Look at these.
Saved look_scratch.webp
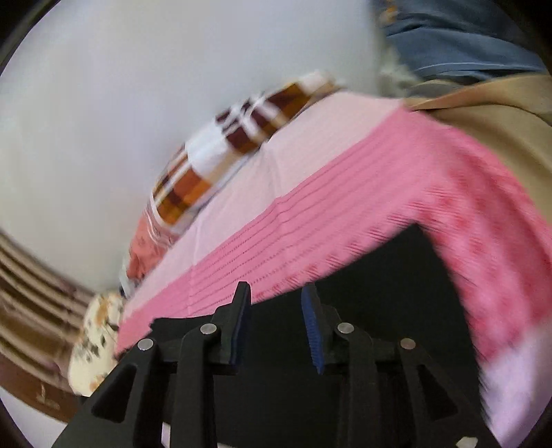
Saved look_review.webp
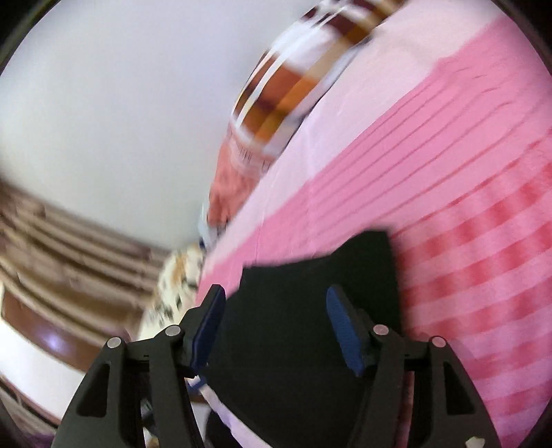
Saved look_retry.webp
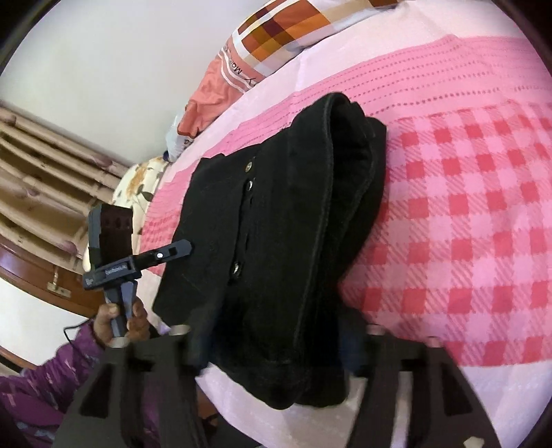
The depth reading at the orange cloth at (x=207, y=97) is 44.9 centimetres.
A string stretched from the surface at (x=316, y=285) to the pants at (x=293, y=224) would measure 3.1 centimetres.
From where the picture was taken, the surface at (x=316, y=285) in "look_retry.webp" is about 9.0 centimetres away.
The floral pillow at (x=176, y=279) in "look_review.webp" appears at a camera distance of 80.2 centimetres.
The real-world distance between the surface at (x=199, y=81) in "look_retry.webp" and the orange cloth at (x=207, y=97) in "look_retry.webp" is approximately 14.4 centimetres.
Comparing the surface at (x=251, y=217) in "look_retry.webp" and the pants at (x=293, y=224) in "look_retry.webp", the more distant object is the surface at (x=251, y=217) in "look_retry.webp".
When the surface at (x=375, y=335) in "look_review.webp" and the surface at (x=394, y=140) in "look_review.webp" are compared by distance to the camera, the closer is the surface at (x=375, y=335) in "look_review.webp".
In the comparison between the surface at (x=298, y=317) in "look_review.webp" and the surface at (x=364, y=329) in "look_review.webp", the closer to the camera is the surface at (x=364, y=329) in "look_review.webp".
